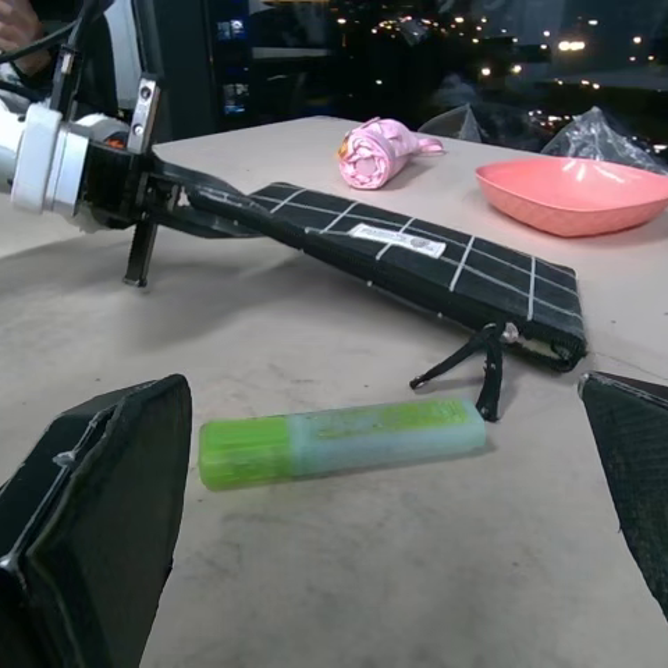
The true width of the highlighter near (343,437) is 25 millimetres.
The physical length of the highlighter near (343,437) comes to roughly 113 millimetres.
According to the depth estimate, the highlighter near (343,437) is 215 millimetres from the camera.
